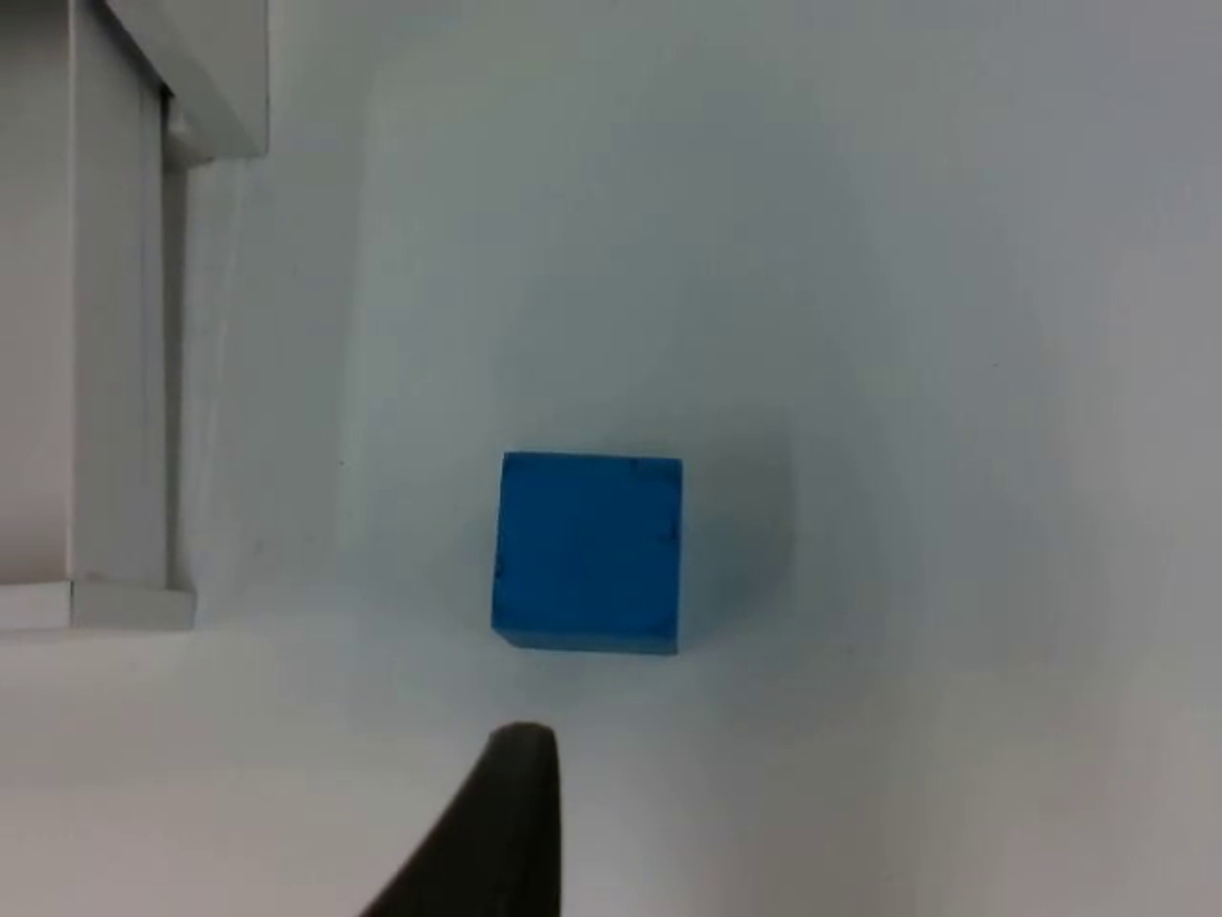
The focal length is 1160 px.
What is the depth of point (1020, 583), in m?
0.353
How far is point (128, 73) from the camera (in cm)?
35.2
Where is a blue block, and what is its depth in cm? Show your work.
Position in the image: (589, 551)
Opposite edges: (495, 549), (680, 556)
Span in the image = sqrt((680 - 495)^2 + (556 - 549)^2) = 185 px
Real span ≈ 5.0 cm
Depth = focal length * real span / span in the image = 1160 * 5.0 / 185 = 31.4 cm
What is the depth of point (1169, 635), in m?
0.346
